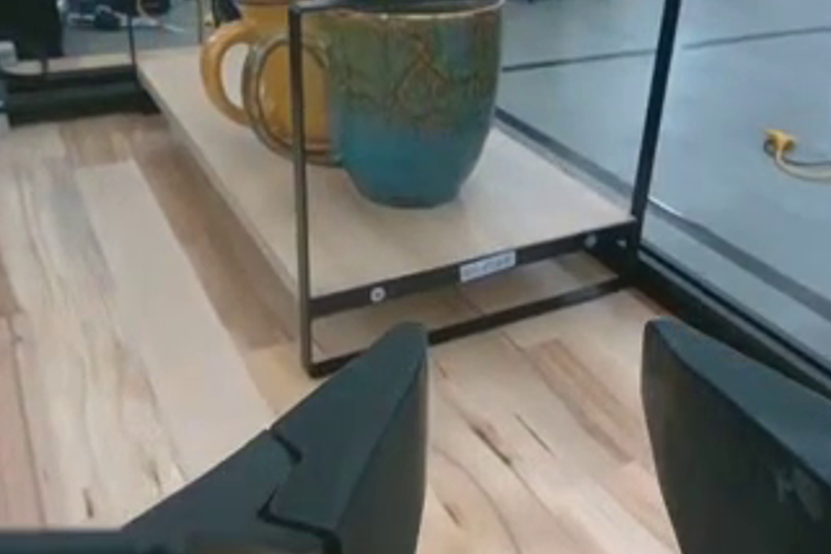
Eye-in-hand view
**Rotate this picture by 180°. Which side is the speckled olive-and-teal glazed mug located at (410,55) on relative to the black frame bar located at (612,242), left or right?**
right

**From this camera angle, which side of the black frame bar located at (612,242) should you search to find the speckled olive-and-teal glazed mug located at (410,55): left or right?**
left

